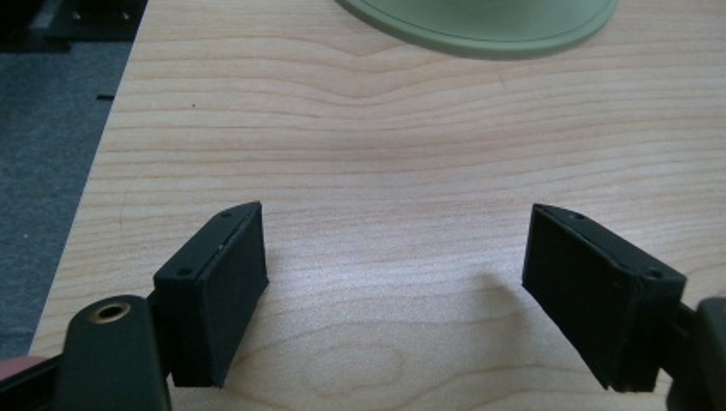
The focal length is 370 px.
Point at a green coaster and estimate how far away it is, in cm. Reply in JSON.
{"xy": [485, 29], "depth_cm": 16.1}
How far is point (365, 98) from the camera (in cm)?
14.1
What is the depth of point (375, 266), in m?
0.108
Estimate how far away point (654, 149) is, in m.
0.138
